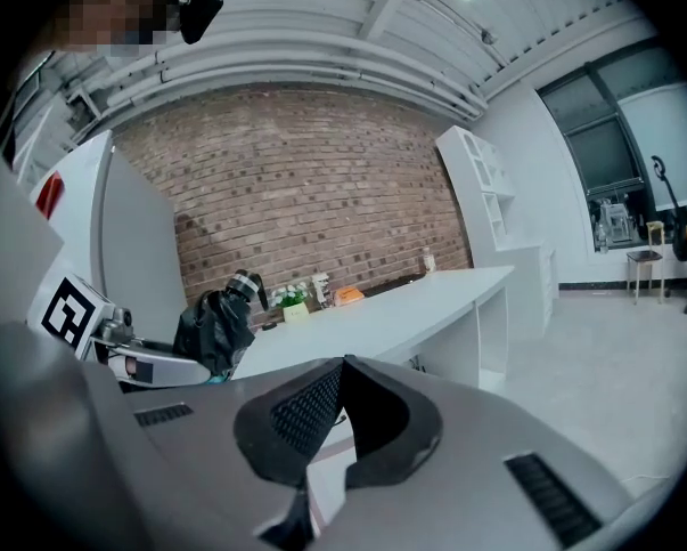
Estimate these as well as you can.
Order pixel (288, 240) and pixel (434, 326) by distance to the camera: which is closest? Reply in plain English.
Looks like pixel (434, 326).

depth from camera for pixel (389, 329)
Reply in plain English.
Close to 18.7 inches.

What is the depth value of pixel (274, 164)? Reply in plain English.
Its depth is about 33.8 inches.

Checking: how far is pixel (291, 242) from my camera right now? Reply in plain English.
Somewhere near 35.1 inches.

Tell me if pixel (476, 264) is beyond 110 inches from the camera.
No

